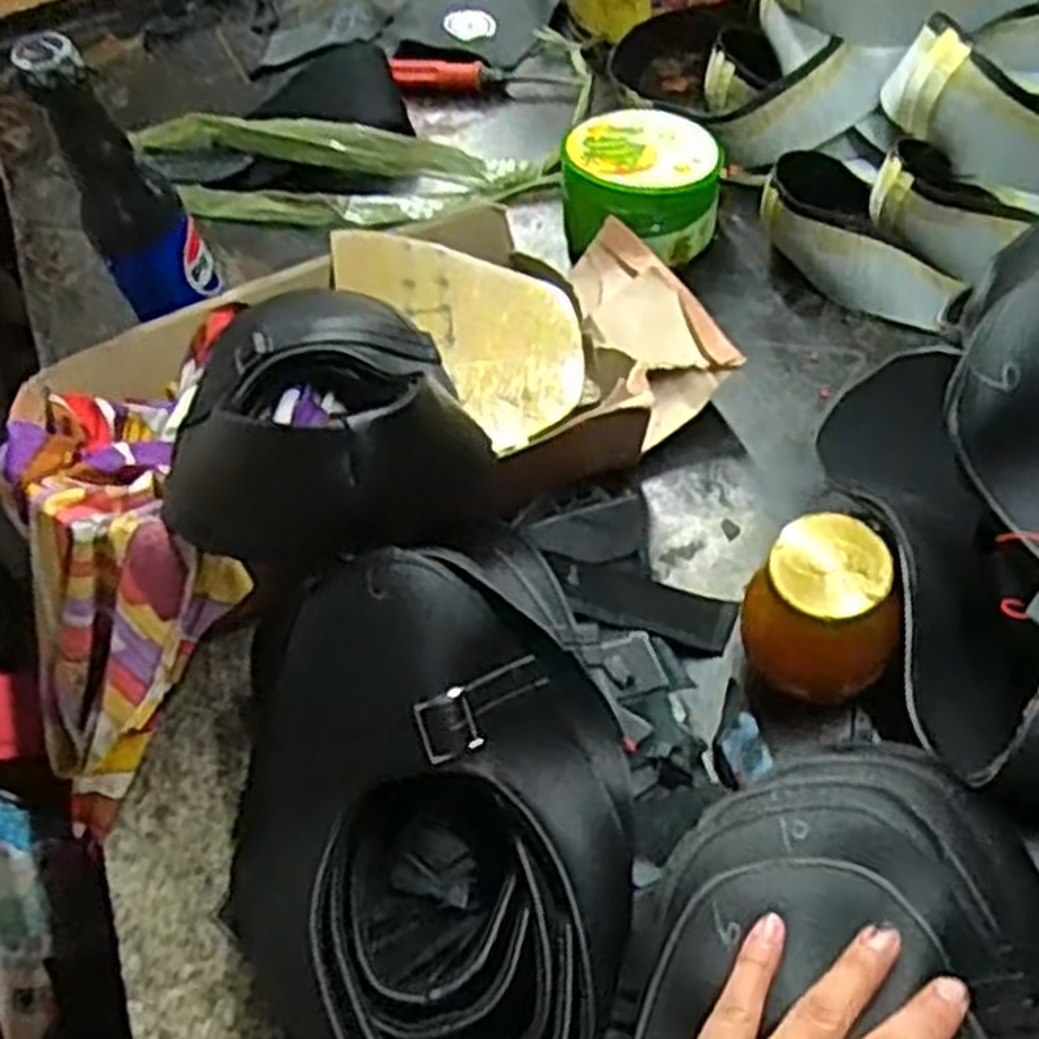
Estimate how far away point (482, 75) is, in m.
0.81
